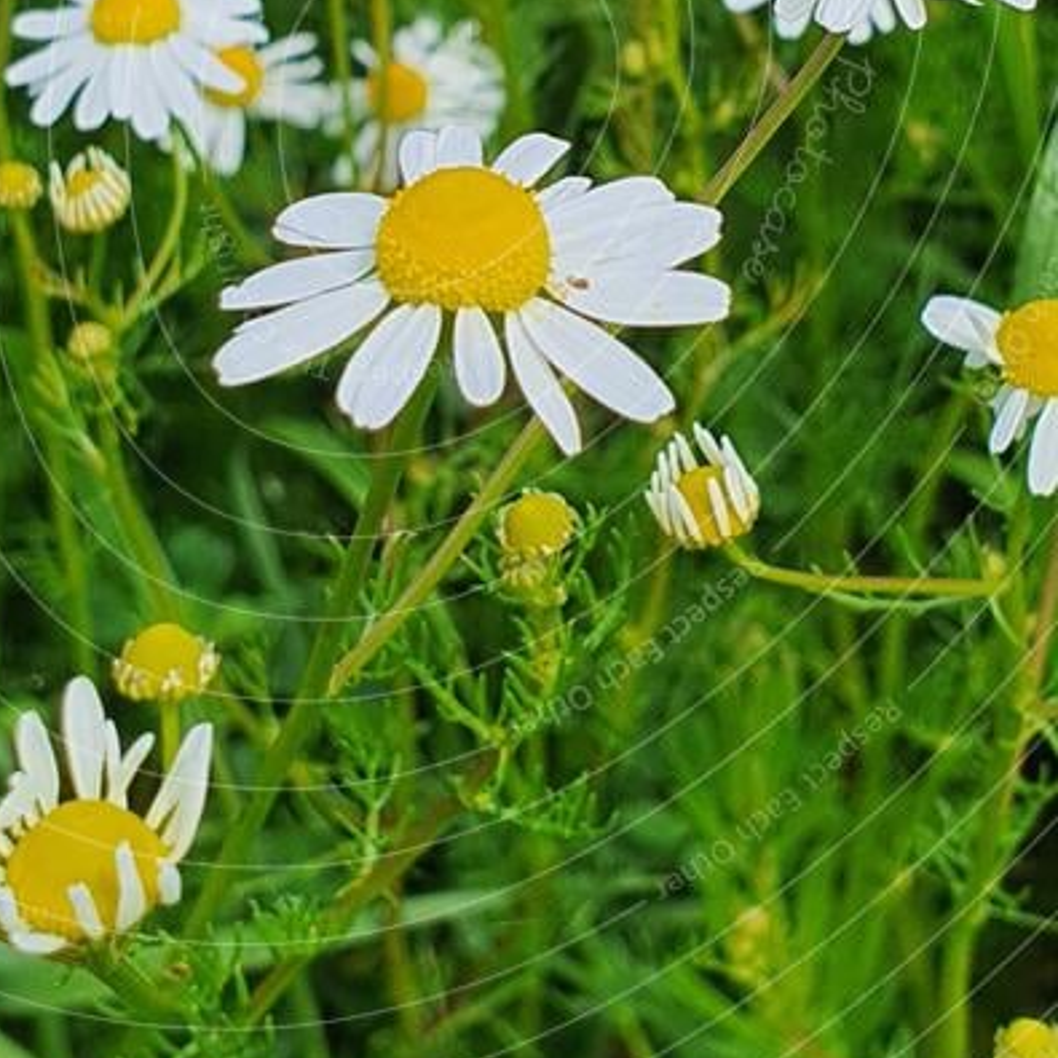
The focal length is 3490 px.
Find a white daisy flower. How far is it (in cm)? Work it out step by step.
Location: (483, 282)
Edge pixels: (226, 298), (713, 277)
Size in the image = √((713 − 226)² + (298 − 277)²) = 487 px
True size ≈ 2.2 cm
Distance from the camera = focal length × true size ÷ size in the image = 3490 × 2.2 ÷ 487 = 15.8 cm
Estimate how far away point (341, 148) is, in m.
0.206
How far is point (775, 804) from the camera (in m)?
0.186
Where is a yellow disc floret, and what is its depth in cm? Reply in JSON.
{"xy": [464, 242], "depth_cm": 15.7}
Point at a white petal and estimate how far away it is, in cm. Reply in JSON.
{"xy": [298, 333], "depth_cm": 16.1}
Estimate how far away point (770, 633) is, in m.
0.193
